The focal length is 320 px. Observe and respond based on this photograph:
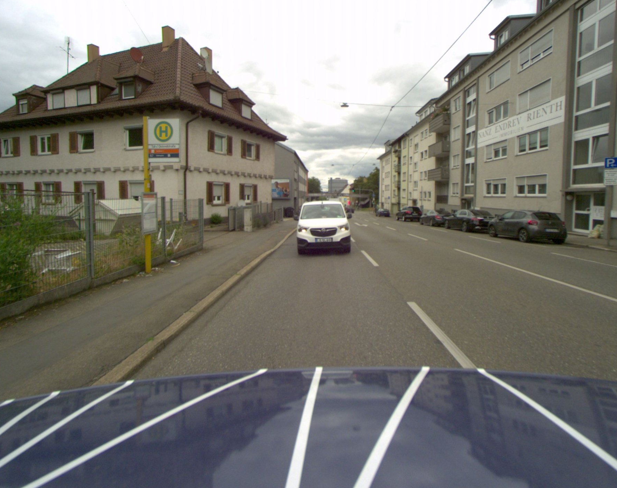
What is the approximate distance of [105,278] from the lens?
247 inches

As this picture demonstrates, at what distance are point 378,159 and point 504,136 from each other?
5080 cm

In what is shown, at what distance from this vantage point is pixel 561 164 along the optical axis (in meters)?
16.4

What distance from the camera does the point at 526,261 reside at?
9241mm

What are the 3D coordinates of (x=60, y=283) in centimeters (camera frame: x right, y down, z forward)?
(-414, 64, 555)

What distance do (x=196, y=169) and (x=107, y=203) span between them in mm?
4360

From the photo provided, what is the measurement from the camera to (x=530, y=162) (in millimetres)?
18866

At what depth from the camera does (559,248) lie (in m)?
12.9

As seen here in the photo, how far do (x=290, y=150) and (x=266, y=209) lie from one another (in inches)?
908

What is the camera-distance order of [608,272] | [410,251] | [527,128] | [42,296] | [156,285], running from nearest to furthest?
[42,296]
[156,285]
[608,272]
[410,251]
[527,128]

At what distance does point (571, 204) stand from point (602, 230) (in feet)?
7.40

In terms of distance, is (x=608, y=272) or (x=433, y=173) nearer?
(x=608, y=272)

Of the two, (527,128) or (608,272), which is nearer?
(608,272)

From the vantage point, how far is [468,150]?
90.0 feet

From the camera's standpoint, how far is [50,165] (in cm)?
1944

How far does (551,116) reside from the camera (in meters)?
16.8

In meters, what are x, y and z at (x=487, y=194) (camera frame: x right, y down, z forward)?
(14.36, -4.01, 24.38)

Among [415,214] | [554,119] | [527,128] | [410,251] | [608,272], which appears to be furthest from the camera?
[415,214]

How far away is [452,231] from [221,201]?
1499 centimetres

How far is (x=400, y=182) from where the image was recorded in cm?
5159

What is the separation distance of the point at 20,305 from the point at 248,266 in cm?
475

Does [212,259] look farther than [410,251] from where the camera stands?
No

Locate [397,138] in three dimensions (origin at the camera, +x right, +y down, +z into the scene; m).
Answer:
(17.58, -20.74, 59.64)
